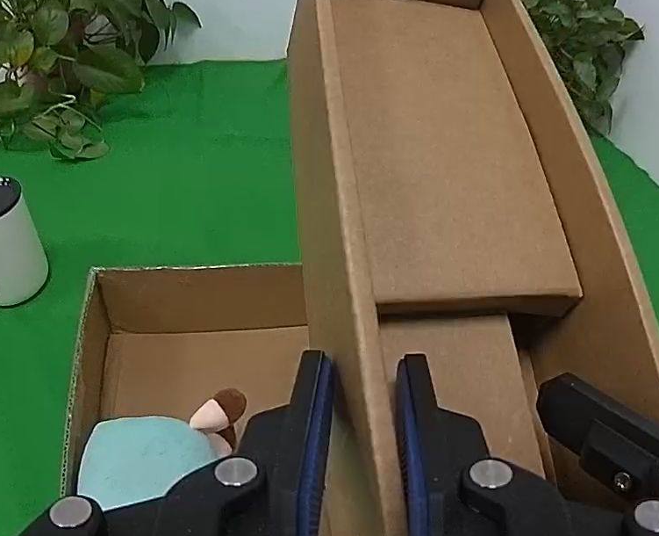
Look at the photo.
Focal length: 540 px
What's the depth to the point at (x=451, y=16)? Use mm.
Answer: 194 millimeters from the camera.
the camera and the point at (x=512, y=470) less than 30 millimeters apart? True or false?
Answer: False
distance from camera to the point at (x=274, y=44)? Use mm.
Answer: Depth: 1004 millimeters.
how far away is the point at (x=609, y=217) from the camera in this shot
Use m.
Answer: It's roughly 0.137 meters from the lens.
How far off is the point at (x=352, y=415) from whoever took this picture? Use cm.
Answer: That's 10.8 centimeters.
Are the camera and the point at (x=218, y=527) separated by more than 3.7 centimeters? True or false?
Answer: True
